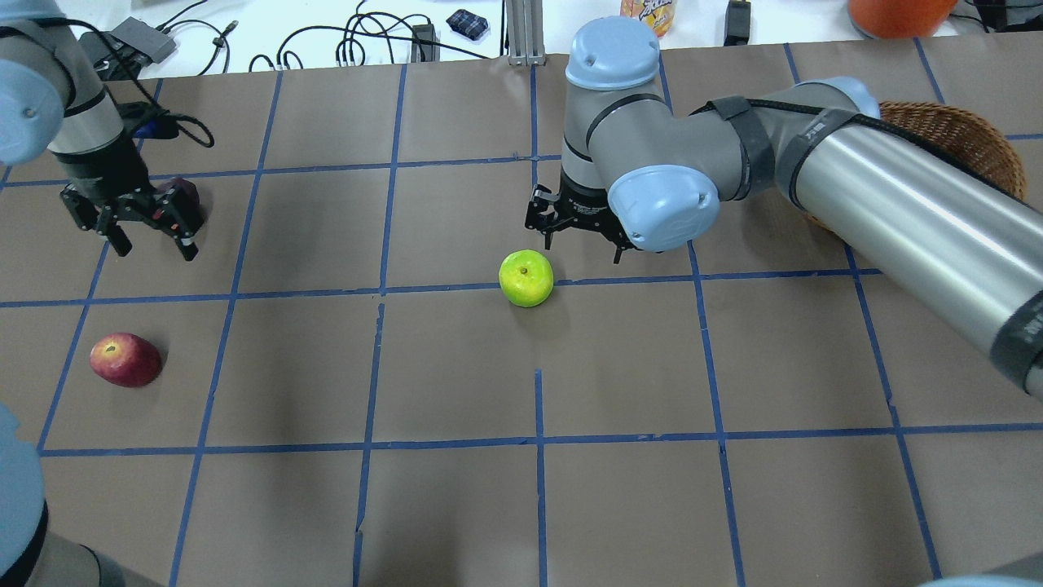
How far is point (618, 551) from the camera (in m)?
0.72
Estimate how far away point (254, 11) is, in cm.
129.0
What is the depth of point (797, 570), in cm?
70.5
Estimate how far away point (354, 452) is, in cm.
79.6
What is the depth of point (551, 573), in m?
0.72
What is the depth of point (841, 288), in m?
0.86
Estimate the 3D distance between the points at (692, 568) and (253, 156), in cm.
96.5
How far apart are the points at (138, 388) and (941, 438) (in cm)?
113.0
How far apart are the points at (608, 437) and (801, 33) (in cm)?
94.5
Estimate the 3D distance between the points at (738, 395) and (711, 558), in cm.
21.7
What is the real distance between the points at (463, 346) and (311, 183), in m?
0.41
